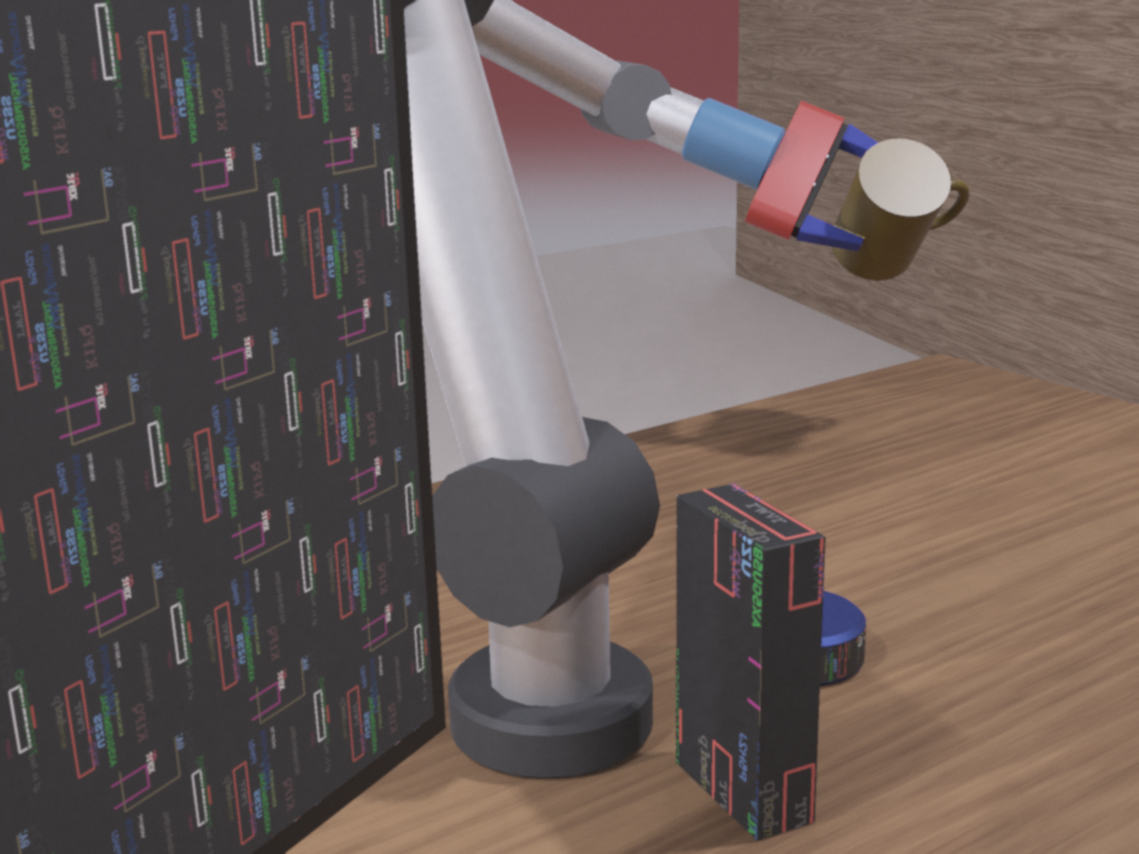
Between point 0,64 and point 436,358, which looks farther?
point 436,358

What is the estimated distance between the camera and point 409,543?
0.573 meters

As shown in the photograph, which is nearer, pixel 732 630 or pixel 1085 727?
pixel 732 630

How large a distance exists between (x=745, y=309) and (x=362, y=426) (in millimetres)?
4860

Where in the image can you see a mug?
(895, 207)

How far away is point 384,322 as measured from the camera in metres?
0.538

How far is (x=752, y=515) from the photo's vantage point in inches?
28.62

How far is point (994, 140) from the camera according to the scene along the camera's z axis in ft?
13.428

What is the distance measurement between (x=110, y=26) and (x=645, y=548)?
0.766 meters

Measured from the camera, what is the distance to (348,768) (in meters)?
0.559

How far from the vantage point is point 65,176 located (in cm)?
40.0

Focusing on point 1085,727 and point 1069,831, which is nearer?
point 1069,831

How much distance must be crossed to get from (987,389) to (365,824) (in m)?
0.971

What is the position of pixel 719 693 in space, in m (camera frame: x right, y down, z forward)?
(0.082, 0.144, 0.749)

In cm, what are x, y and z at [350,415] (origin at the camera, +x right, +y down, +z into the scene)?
(-8.4, -0.5, 52.8)

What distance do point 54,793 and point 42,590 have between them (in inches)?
2.63

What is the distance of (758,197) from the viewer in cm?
122.8

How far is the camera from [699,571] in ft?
2.457
